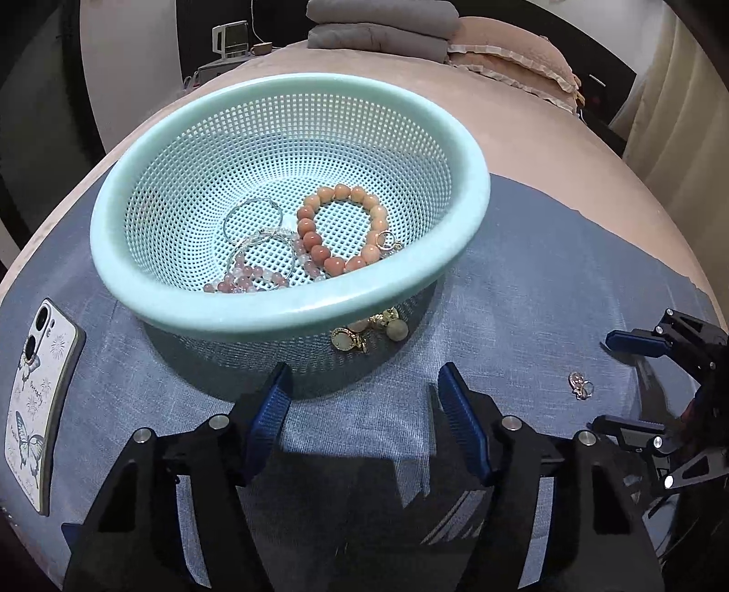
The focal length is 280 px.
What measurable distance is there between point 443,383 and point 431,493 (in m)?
0.05

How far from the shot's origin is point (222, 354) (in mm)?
128

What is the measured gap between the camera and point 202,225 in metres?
0.17

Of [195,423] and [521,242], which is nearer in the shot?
[195,423]

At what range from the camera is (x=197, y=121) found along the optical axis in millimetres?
144

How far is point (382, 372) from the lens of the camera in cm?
13.3

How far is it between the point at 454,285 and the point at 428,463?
104 millimetres

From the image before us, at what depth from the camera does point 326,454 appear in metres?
0.11

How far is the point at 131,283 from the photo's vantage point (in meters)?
0.07

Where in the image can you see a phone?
[39, 401]

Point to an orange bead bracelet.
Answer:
[340,228]

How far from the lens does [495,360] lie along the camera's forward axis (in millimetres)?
141

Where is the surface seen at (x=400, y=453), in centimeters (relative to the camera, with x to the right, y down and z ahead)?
(1.6, 7.0, 11.1)

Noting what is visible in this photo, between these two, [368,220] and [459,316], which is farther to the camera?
[368,220]

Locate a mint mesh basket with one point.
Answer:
[283,319]

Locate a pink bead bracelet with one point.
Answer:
(255, 280)

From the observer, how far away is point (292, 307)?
2.68 inches

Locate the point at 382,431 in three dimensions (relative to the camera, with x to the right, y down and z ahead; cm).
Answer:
(0.9, 6.1, 11.6)

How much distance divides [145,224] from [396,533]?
20.1 cm

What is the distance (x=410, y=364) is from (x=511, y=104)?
2.544 ft
